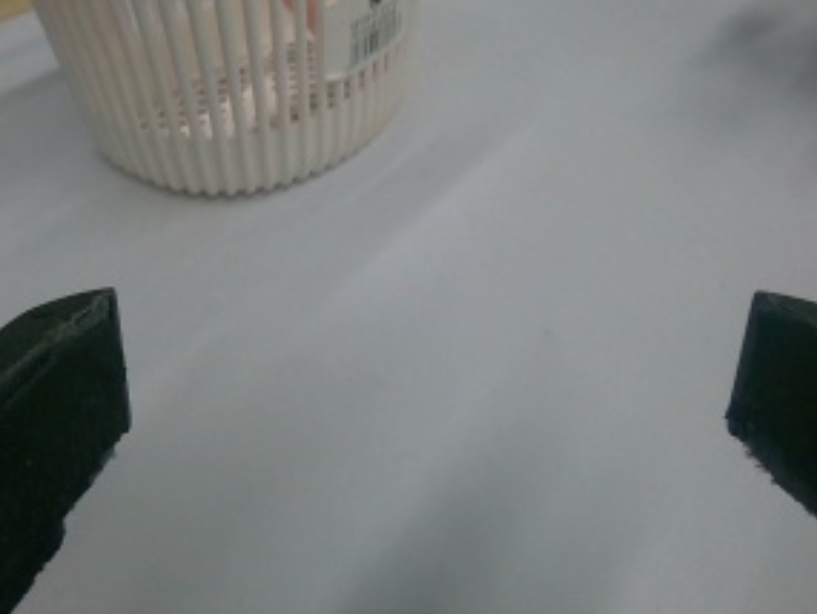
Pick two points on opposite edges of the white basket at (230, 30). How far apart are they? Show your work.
Actual size ≈ 12.9 cm
Edge pixels: (58, 60), (405, 60)
Apparent size = 405 − 58 = 347 px
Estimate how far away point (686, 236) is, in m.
0.244
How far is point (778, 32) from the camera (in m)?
0.360
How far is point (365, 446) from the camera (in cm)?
18.1
